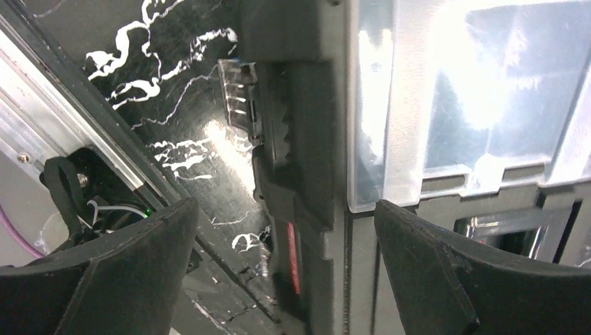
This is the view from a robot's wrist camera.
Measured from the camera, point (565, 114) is 148 mm away.
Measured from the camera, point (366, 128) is 134 mm away.
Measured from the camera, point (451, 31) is 126 mm away.
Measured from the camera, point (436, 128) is 142 mm away.
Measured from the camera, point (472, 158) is 153 mm away.
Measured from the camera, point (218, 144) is 335 mm away.
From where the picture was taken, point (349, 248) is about 162 mm away.
